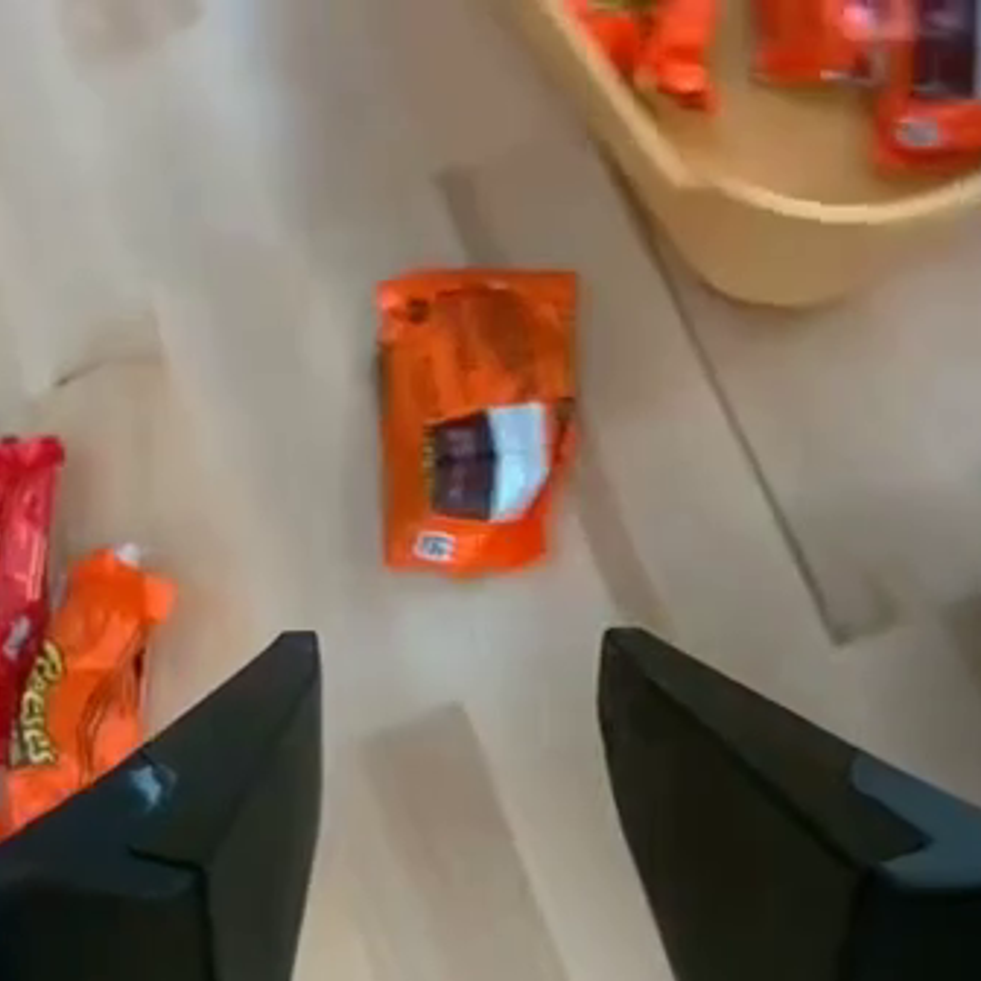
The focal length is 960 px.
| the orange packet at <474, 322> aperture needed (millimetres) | 46 |
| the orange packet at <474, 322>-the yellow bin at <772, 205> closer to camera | yellow bin |
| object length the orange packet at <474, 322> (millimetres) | 78 |
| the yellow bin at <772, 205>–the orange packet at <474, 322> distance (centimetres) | 8.8 |
